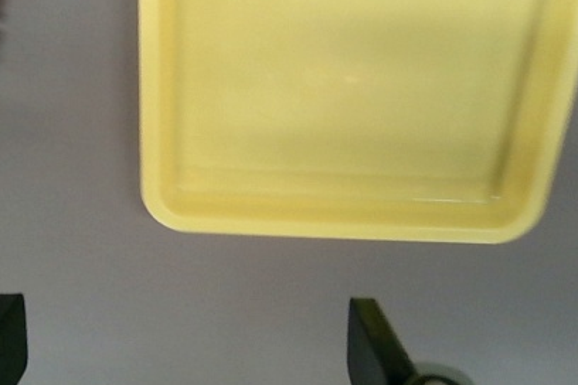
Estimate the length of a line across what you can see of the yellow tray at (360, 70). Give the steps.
Real size ≈ 33.5 cm
Edge pixels: (140, 61), (576, 82)
Size in the image = √((576 - 140)² + (82 - 61)²) = 437 px
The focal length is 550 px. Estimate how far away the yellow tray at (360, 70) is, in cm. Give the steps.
Distance from the camera = focal length × real size / size in the image = 550 × 33.5 / 437 = 42.2 cm
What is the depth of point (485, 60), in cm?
43.9
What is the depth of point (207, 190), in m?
0.481
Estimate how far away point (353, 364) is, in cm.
14.3
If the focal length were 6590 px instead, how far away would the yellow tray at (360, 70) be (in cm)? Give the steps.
Distance from the camera = focal length × real size / size in the image = 6590 × 33.5 / 437 = 505.2 cm
